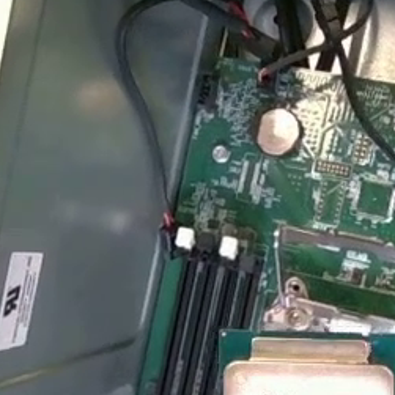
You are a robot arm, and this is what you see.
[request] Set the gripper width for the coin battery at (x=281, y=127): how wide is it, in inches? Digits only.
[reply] 0.8
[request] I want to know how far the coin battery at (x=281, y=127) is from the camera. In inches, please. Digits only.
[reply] 11.0
